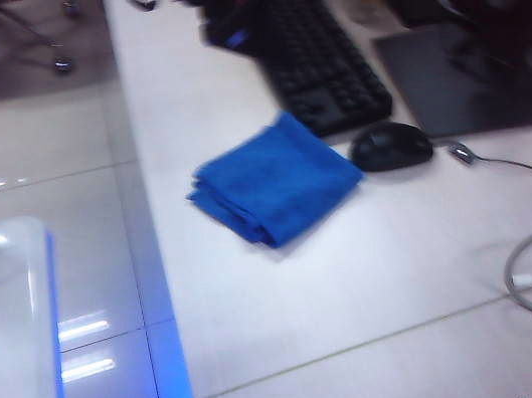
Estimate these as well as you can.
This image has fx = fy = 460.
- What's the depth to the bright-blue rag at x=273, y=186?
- 55.0 cm.
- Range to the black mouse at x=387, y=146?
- 56.9 cm.
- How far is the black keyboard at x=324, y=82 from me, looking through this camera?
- 62.8 cm.
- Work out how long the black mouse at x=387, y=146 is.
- 10.3 cm.
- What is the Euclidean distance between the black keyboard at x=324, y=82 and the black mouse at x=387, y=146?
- 13.8 cm.
